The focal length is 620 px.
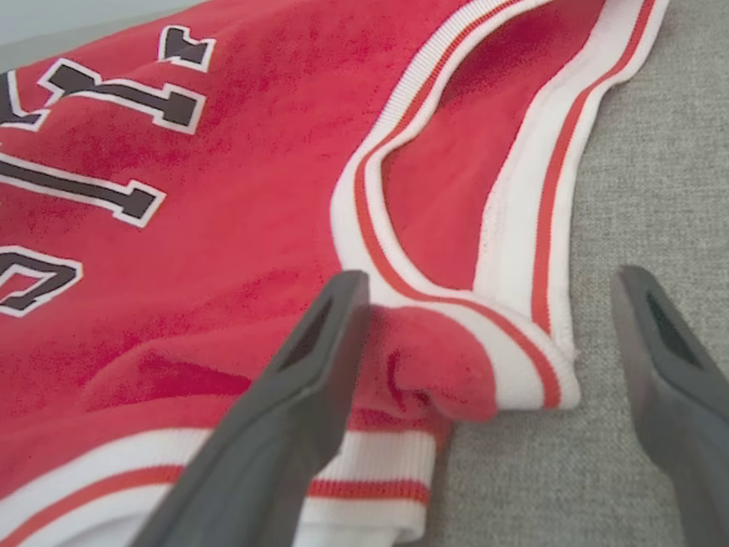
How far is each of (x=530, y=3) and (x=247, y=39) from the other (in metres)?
0.094

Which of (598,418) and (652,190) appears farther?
(652,190)

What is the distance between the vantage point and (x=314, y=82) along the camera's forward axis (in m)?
0.218

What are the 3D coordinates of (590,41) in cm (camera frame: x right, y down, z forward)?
(7.3, -7.7, 18.8)

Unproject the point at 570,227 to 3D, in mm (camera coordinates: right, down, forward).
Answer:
(50, -11, 142)

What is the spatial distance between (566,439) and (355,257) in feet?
0.237

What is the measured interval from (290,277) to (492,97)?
0.085 meters

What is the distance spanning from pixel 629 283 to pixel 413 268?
6.3cm

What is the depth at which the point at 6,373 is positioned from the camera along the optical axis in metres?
0.181

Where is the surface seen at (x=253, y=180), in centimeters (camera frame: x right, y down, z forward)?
(-3.4, -3.0, 20.9)

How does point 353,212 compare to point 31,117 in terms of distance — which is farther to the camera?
point 31,117

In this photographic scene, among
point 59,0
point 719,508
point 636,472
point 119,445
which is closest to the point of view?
point 719,508

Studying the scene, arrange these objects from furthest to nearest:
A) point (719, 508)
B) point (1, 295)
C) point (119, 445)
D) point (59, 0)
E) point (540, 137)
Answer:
point (59, 0) > point (1, 295) > point (540, 137) > point (119, 445) > point (719, 508)

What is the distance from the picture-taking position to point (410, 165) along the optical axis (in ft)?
0.605

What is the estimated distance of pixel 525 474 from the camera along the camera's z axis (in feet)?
0.370

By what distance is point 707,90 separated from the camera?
160 millimetres

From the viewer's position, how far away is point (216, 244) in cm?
19.4

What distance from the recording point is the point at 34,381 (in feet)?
0.582

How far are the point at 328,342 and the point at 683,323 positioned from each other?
55 millimetres

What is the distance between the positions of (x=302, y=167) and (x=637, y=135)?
10.5 cm

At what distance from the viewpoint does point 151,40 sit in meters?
0.244

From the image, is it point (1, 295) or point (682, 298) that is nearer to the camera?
point (682, 298)

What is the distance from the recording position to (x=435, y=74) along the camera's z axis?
193 millimetres
